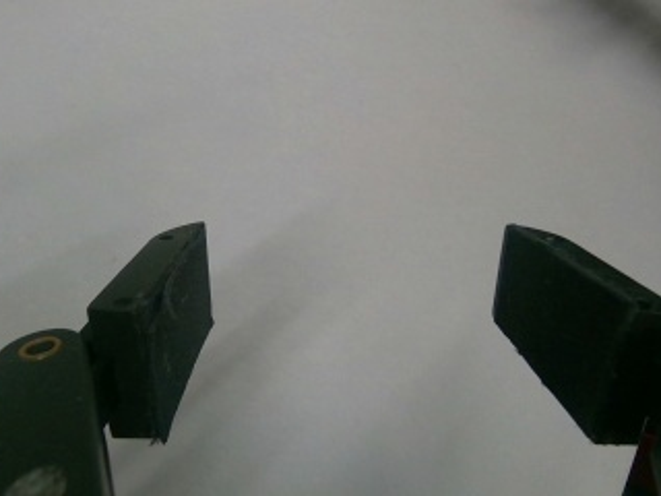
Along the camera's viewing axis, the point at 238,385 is 14.2 centimeters out.
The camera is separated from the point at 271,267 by 16.5 centimeters.
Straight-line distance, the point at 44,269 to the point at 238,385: 7.1 centimeters.
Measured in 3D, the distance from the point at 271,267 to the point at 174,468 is 7.2 centimeters.
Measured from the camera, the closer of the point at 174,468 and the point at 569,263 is the point at 569,263.
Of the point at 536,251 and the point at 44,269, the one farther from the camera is the point at 44,269.
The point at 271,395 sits 14.4 centimeters from the camera.
